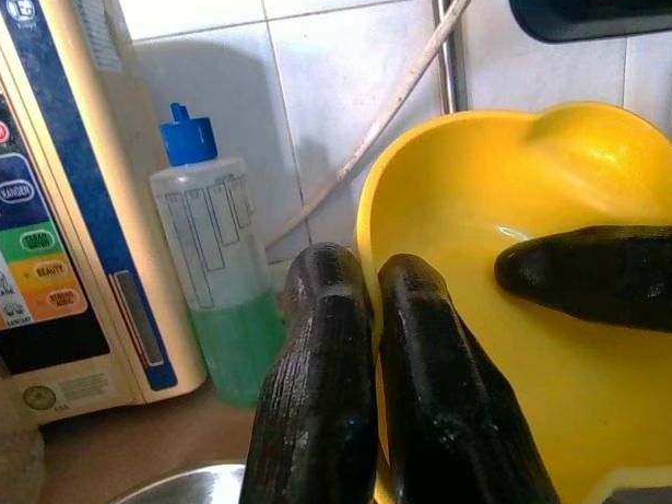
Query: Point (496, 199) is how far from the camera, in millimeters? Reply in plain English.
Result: Point (496, 199) sits 165 mm from the camera.
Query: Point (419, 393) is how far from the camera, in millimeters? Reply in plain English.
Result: Point (419, 393) sits 61 mm from the camera.
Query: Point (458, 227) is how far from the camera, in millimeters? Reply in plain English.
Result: Point (458, 227) sits 162 mm from the camera.
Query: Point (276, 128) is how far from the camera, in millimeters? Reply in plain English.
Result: Point (276, 128) sits 441 mm from the camera.
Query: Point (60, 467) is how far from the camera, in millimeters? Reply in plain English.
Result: Point (60, 467) sits 288 mm from the camera.
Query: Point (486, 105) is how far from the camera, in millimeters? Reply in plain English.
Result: Point (486, 105) sits 474 mm from the camera.
